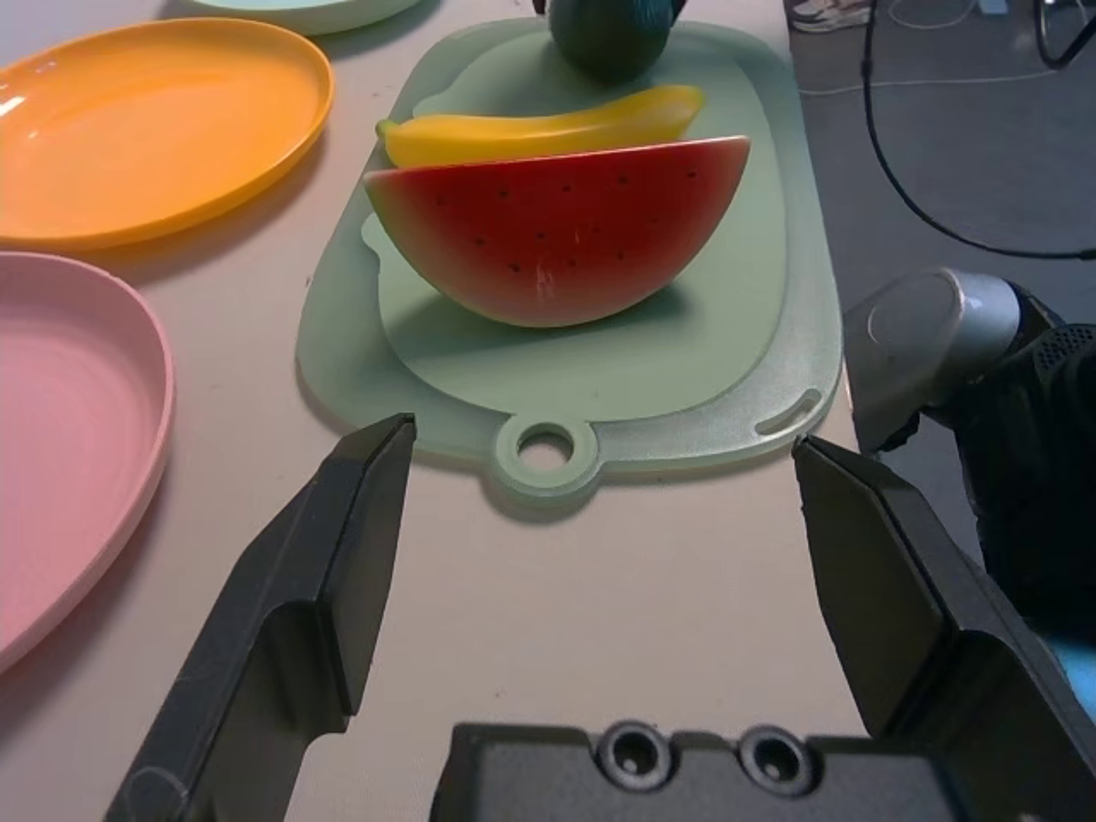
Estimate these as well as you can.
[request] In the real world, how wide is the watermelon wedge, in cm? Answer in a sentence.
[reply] Width-wise, the watermelon wedge comes in at 5.9 cm.
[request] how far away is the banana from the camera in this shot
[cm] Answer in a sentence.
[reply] In this image, the depth of the banana is roughly 30.9 cm.
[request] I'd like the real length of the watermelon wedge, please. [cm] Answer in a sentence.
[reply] The true length of the watermelon wedge, not its pixel size, is 10.8 cm.
